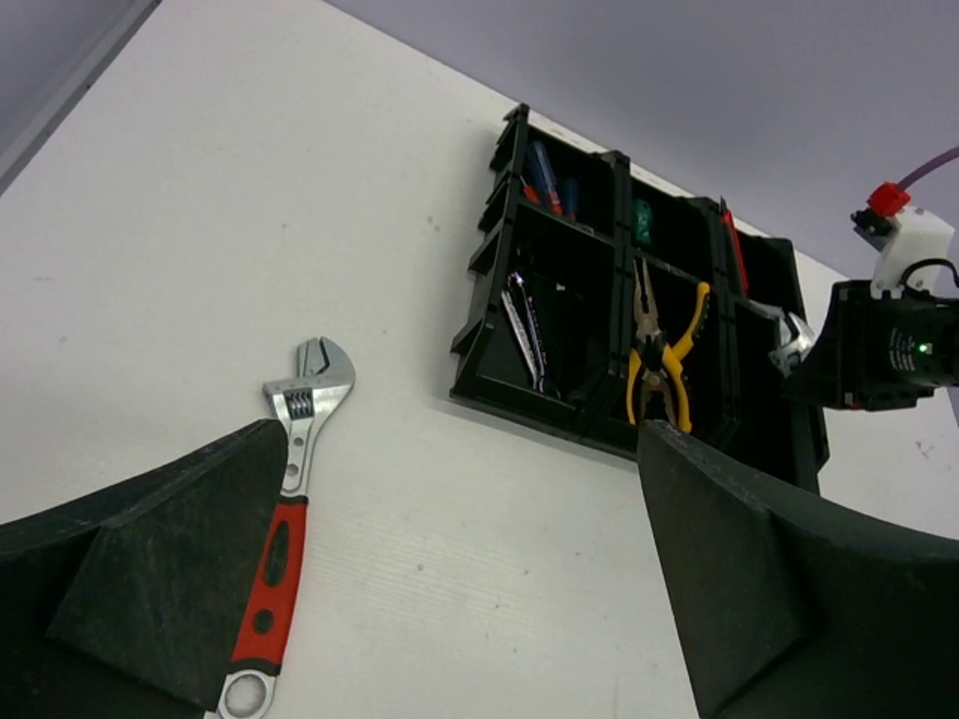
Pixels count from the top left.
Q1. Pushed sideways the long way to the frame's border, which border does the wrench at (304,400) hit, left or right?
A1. Right

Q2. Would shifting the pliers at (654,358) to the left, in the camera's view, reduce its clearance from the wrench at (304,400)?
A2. Yes

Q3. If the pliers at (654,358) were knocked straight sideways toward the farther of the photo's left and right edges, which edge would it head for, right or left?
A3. Left

